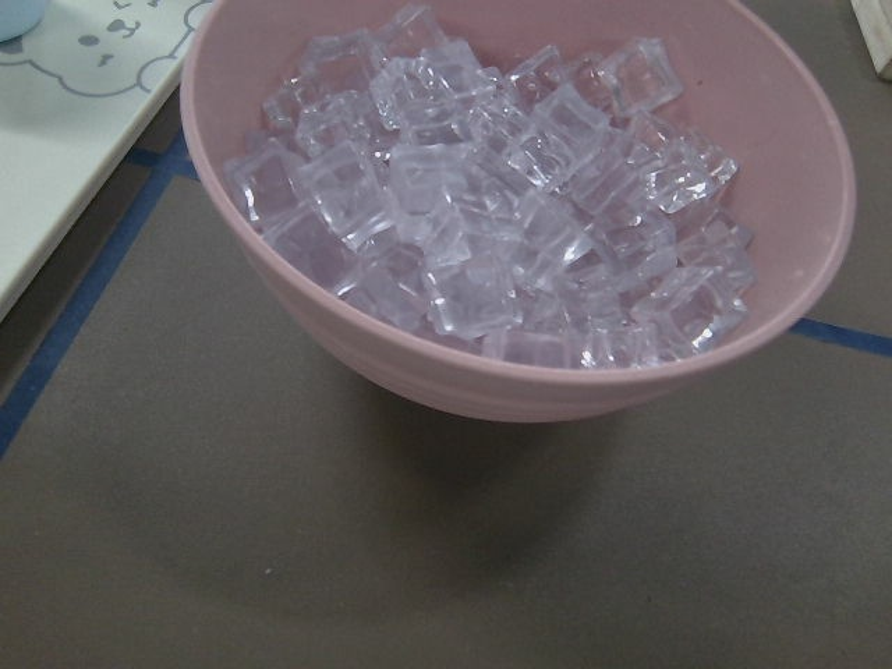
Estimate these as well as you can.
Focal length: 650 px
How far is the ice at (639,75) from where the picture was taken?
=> Relative to the camera, the ice at (639,75) sits at a depth of 10.0 in.
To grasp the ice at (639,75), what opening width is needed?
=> The span of the ice at (639,75) from edge to edge is 1.0 in.
